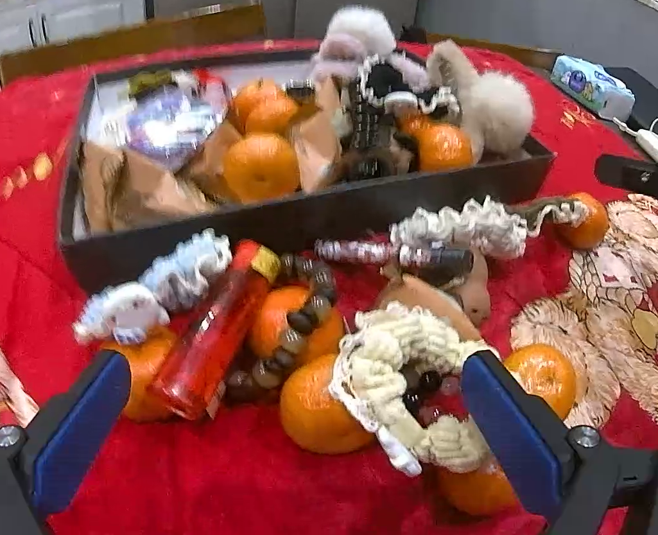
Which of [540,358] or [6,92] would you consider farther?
[6,92]

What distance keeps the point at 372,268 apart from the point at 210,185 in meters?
0.097

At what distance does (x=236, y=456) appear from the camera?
0.433ft

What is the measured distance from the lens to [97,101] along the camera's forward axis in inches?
10.17

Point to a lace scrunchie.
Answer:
(462, 227)

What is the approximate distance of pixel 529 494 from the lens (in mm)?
69

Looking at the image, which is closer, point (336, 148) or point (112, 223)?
point (112, 223)

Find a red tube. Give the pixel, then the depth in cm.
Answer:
(218, 333), 13.3 cm

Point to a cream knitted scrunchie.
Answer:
(414, 375)

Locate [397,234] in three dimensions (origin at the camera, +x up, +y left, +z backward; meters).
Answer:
(0.017, -0.036, -0.203)

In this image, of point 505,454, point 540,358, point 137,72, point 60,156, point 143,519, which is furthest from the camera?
point 137,72

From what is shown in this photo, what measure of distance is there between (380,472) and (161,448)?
0.083 meters

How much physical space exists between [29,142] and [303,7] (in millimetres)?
1088

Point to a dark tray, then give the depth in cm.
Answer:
[295,224], 18.6 cm

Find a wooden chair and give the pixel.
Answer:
[135,41]

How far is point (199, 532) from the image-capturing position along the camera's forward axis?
0.110m

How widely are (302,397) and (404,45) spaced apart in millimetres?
541

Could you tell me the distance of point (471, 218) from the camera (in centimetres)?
17.6

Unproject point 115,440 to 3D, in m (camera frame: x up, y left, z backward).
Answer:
(-0.069, 0.080, -0.125)

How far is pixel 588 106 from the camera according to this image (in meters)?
0.504

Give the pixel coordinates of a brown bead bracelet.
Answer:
(295, 330)

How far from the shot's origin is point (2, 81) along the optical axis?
393mm

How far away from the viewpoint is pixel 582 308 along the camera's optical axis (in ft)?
0.666
